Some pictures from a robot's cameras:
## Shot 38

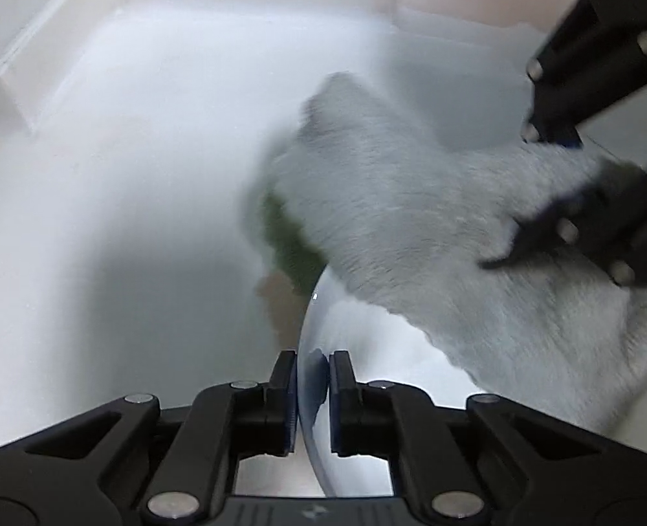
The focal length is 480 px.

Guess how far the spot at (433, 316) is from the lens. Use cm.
19.1
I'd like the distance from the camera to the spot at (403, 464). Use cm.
7.3
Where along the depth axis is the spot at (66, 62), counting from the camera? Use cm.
31.0
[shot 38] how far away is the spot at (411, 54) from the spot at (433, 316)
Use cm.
21.3
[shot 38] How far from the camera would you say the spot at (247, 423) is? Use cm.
9.8
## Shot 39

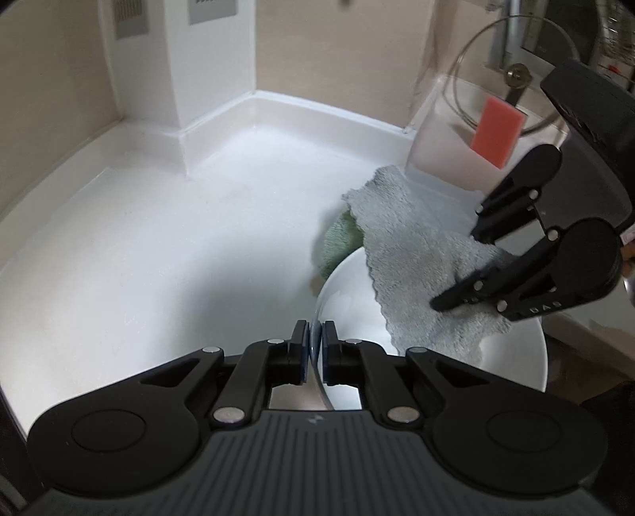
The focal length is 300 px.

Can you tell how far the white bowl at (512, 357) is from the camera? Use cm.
16.7
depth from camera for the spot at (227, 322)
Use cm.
22.7
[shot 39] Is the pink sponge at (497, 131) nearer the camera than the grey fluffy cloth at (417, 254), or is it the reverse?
grey fluffy cloth
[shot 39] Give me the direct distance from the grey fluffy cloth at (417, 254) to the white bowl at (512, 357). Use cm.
10.3
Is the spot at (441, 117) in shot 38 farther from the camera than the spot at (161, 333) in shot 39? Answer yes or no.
yes
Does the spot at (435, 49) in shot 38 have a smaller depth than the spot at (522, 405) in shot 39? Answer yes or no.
no
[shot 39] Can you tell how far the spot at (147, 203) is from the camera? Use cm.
30.4
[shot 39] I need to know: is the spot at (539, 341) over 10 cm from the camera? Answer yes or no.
yes
